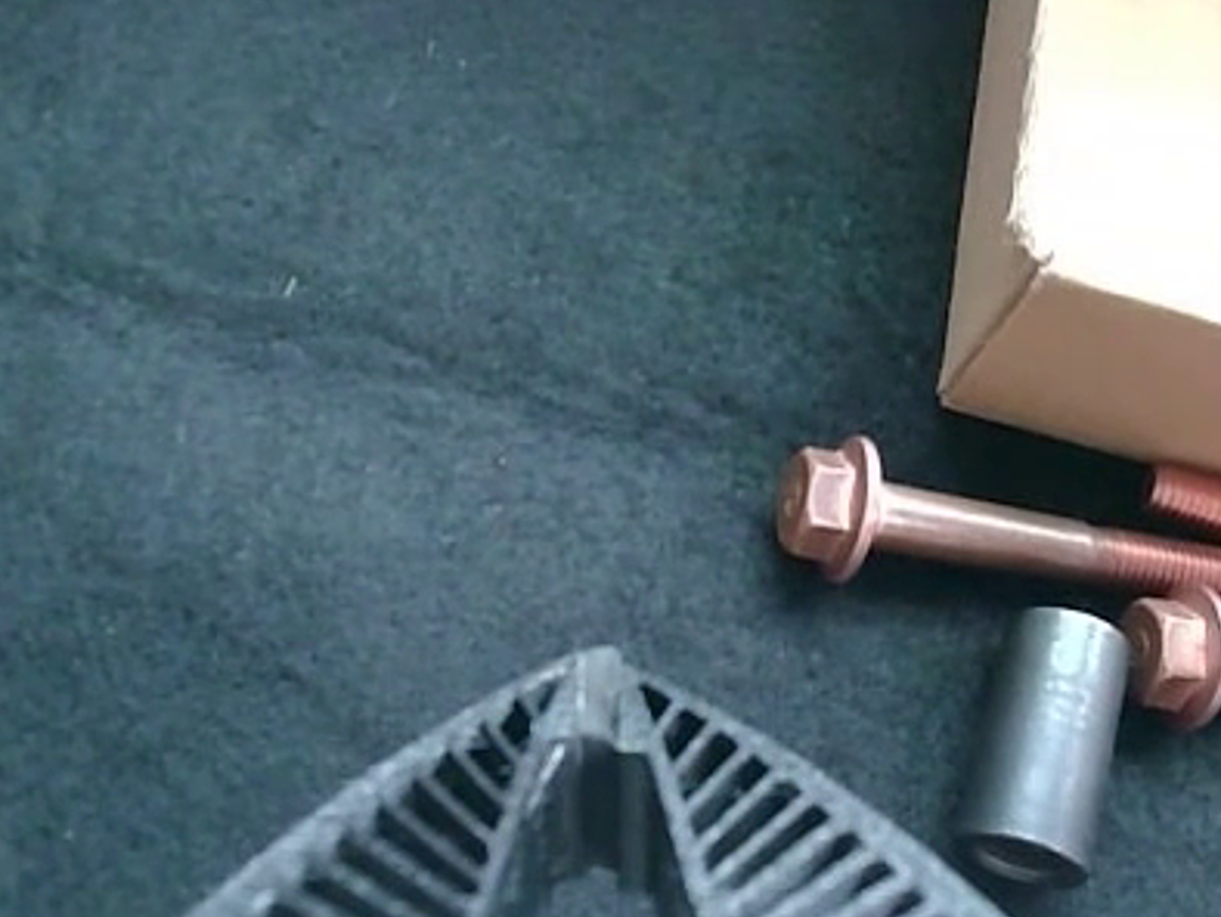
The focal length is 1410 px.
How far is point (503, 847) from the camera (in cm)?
10.5
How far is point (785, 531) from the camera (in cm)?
19.2
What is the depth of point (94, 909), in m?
0.155
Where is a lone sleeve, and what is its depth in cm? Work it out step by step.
Position in the image: (1042, 745)
Endpoints: (1013, 877), (1072, 611)
Apparent size = √((1072 − 1013)² + (877 − 611)²) = 272 px
Real size ≈ 3.5 cm
Depth = focal length × real size / apparent size = 1410 × 3.5 / 272 = 18.1 cm
